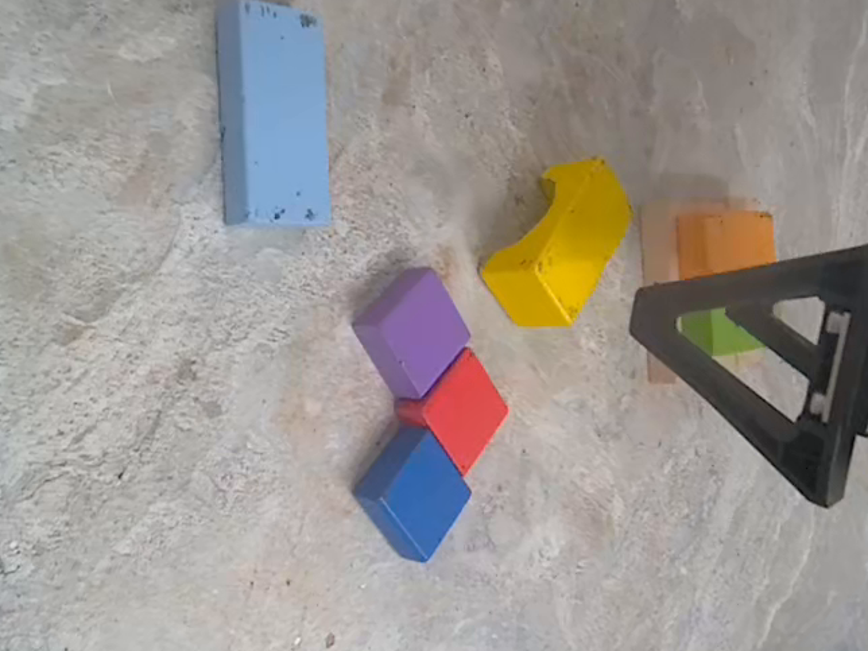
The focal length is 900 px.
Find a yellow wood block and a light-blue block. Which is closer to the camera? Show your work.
Yellow wood block: pixel (545, 272), depth ≈ 32.1 cm
Light-blue block: pixel (267, 37), depth ≈ 26.4 cm
Depths: 26.4 < 32.1
Answer: light-blue block
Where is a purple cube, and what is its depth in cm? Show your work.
Pixel: (410, 329)
Edges: (379, 368), (449, 298)
Size in pixels = √((449 - 379)² + (368 - 298)²) = 99 px
Real size ≈ 3.2 cm
Depth = focal length × real size / size in pixels = 900 × 3.2 / 99 = 29.1 cm
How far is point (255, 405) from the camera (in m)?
0.274
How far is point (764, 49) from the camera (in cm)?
48.5
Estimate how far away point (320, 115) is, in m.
0.276
